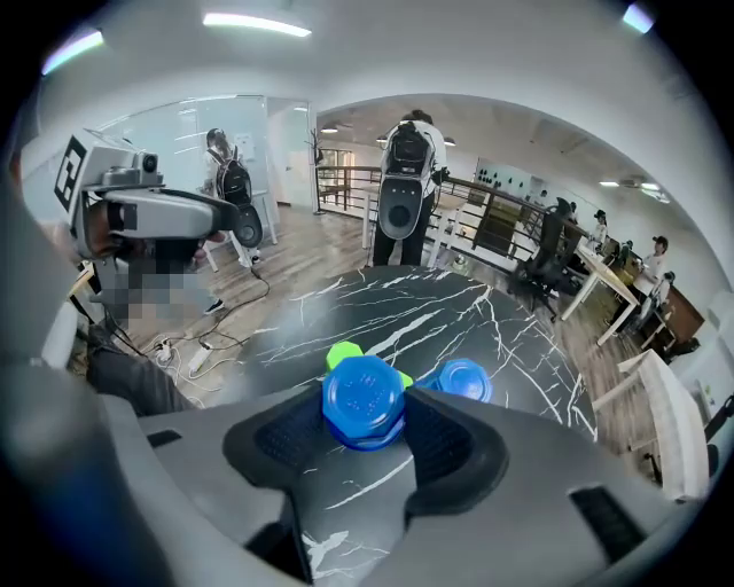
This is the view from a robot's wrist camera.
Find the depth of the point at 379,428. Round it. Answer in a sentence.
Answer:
In this image, the depth of the point at 379,428 is roughly 0.1 m.
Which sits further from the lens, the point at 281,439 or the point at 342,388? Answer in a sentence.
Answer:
As for the point at 342,388 and the point at 281,439, the farther away is the point at 342,388.
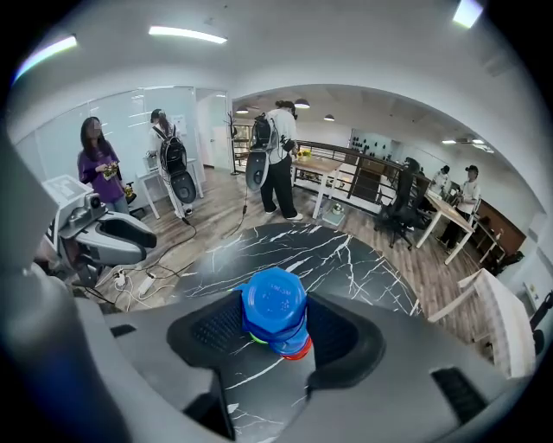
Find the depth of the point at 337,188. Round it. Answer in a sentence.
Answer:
In this image, the depth of the point at 337,188 is roughly 2.4 m.
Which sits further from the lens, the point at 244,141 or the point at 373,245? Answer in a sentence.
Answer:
As for the point at 373,245 and the point at 244,141, the farther away is the point at 244,141.
